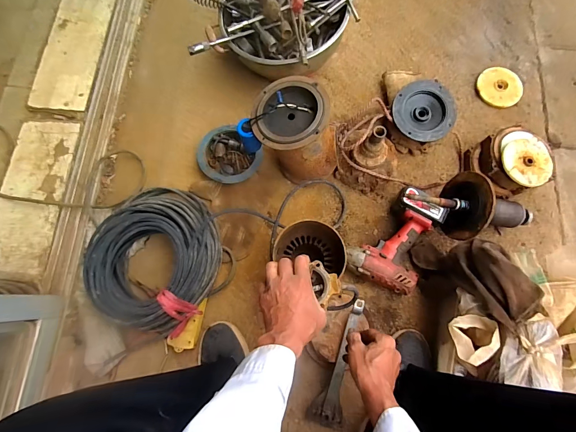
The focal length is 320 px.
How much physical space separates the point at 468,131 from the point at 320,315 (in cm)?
66.7

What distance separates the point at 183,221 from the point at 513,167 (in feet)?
2.426

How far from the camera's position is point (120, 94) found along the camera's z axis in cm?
93.9

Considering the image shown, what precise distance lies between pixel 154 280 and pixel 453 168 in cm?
78.9

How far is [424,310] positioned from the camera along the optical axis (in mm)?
726

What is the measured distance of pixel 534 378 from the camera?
1.770ft

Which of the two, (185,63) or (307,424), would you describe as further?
(185,63)

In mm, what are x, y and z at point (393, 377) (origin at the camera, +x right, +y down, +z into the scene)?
(157, 239, 473)

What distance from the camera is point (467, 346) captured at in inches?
22.11

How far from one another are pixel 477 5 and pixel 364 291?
0.921m

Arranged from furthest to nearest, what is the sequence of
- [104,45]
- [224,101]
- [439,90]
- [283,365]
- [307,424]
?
[104,45] > [224,101] > [439,90] > [307,424] > [283,365]

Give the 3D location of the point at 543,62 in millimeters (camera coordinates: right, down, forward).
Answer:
(725, -437, 903)

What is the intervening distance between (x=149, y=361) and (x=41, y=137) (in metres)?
0.692

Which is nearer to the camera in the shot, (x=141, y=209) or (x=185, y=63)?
(x=141, y=209)

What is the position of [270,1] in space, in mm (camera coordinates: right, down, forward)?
(-36, -456, 677)

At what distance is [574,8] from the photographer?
3.209 feet

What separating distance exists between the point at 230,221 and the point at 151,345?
322 mm

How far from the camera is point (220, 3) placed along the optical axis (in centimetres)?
77.9

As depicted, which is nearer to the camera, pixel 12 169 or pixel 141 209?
pixel 141 209

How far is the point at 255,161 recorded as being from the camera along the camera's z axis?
31.01 inches

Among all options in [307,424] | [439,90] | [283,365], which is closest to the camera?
[283,365]

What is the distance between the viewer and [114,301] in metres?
0.652

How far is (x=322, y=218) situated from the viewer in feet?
2.530
